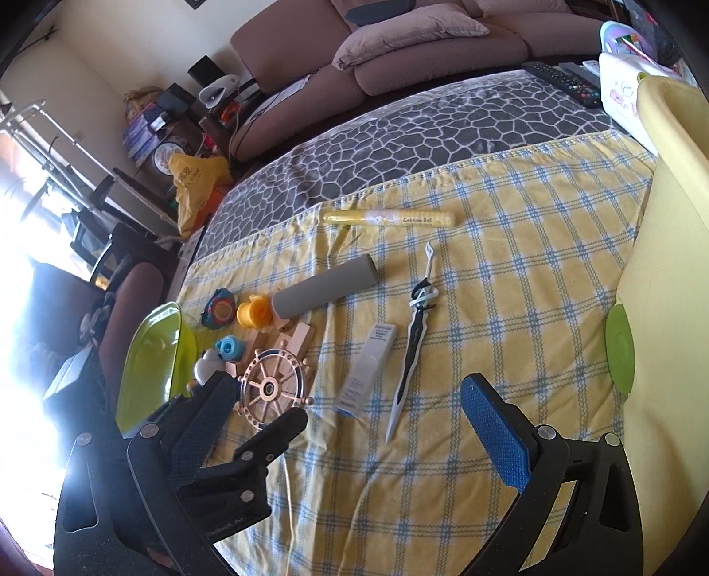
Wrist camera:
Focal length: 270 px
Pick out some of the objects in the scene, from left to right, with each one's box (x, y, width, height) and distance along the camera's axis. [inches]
- green plastic bowl: [116, 303, 81, 131]; 15.0 in
- yellow plastic bag: [168, 153, 66, 84]; 34.2 in
- blue plastic toy: [215, 335, 31, 27]; 10.2 in
- orange plastic toy: [237, 295, 36, 35]; 10.6 in
- gray cylinder: [272, 254, 106, 65]; 8.9 in
- yellow tube: [321, 210, 134, 18]; 10.1 in
- white rectangular box: [335, 323, 62, 94]; 7.9 in
- black and white toy sword: [386, 242, 53, 201]; 8.1 in

